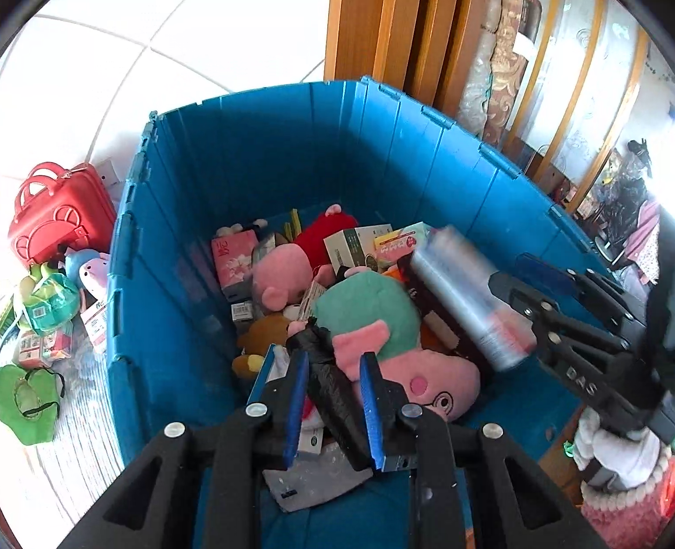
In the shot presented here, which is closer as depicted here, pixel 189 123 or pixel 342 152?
pixel 189 123

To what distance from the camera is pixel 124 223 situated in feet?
0.472

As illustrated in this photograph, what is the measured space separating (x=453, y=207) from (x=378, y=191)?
178 millimetres

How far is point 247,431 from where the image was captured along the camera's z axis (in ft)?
0.208

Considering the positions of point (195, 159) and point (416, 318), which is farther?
point (195, 159)

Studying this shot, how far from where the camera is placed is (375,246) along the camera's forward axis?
0.368 metres

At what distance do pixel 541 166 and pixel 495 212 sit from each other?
3.374 feet

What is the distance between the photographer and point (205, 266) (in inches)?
13.84

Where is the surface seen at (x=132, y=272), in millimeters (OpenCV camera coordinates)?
(-125, -3, 130)

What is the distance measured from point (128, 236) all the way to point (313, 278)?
24.6cm

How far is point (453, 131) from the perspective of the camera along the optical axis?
11.62 inches

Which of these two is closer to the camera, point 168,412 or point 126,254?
point 168,412

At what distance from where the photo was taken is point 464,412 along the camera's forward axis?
0.212 meters

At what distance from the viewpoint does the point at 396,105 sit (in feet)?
1.202

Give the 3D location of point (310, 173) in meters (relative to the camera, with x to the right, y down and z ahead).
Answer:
(-0.055, -0.211, 0.536)

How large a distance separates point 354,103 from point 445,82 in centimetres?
46.5

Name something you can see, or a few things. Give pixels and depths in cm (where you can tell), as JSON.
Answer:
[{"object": "big blue bin", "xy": [442, 177], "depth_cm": 34.1}, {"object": "red toy case", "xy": [60, 213]}, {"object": "green pouch", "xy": [24, 402]}, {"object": "pink pig toy", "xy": [425, 380], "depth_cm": 20.6}]

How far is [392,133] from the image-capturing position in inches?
15.70
